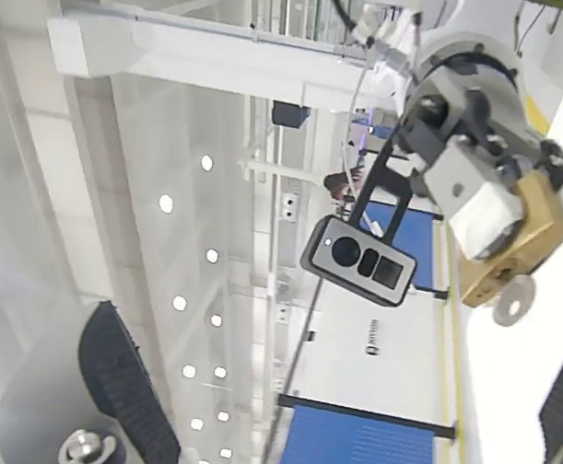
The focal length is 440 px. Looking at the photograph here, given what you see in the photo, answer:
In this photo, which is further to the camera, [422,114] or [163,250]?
[163,250]

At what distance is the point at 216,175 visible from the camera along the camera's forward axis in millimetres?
5857

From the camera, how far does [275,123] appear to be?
586.5 cm

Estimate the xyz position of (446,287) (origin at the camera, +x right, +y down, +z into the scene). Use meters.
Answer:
(1.392, 0.451, 3.595)

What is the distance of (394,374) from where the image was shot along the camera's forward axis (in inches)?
110.31

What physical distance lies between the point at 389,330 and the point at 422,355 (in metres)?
0.314

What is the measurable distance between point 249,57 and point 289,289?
264.1 cm

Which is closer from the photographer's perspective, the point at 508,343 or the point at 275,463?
the point at 508,343

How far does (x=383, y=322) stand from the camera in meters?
3.208

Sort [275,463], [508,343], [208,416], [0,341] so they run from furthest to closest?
1. [208,416]
2. [0,341]
3. [275,463]
4. [508,343]

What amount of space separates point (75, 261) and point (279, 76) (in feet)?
8.576

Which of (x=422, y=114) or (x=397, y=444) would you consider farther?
(x=397, y=444)

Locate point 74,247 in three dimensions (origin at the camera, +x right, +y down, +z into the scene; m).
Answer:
(-1.933, 0.161, 4.502)

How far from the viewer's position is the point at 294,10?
5.383 metres

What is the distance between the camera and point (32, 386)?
0.089 m

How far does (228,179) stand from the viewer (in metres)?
5.862

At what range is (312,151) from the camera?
580.2 cm

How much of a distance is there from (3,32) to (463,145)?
4.312m

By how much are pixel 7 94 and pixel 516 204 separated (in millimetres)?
4361

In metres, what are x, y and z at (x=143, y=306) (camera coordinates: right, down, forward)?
(-1.537, 0.834, 5.139)

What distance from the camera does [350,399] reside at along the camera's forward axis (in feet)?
8.606

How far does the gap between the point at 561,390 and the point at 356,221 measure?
7.43 inches

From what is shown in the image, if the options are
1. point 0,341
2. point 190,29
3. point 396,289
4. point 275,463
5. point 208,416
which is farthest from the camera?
point 208,416
